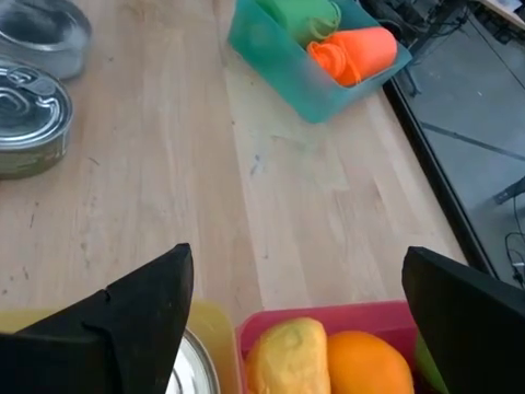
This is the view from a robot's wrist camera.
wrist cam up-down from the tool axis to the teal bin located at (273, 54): Up: 69 millimetres.
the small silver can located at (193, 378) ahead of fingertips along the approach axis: 18 millimetres.
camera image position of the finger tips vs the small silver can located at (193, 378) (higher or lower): Higher.
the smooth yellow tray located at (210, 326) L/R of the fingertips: Left.
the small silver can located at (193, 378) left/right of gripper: Left.
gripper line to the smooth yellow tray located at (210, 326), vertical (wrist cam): Down: 73 millimetres.
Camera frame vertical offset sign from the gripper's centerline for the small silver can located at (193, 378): Down.
